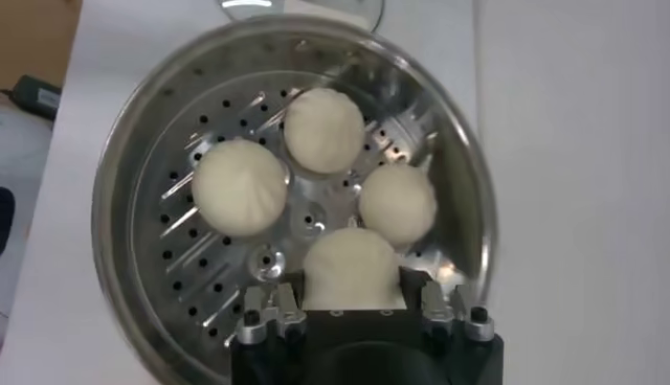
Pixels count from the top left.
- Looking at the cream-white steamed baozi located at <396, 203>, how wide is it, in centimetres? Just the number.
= 6.8
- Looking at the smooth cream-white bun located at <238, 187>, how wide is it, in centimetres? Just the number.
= 6.7
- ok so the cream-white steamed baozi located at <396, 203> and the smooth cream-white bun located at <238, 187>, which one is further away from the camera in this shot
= cream-white steamed baozi
